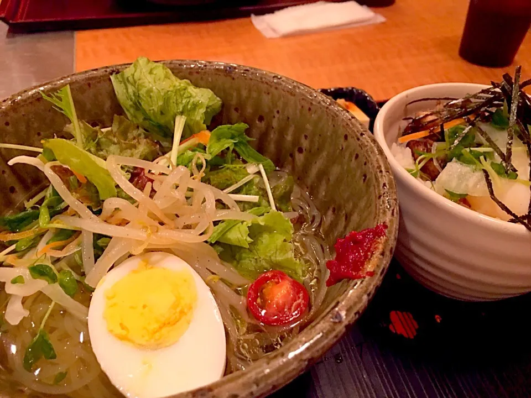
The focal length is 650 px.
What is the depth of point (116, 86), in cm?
28.4
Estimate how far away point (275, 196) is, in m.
0.28
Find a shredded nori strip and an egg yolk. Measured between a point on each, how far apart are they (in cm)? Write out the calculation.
Shredded nori strip: at (513, 116), depth ≈ 26.2 cm
Egg yolk: at (151, 307), depth ≈ 23.3 cm
Offset across the image ≈ 15.8 cm
Depth offset = 26.2 − 23.3 = 2.9 cm
Distance = √(offset across the image² + depth offset²) = √(15.8² + 2.9²) = 16.1 cm
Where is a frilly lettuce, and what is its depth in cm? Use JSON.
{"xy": [261, 247], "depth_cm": 26.1}
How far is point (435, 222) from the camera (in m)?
0.24
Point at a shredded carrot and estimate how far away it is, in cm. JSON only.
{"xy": [428, 131], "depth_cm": 28.1}
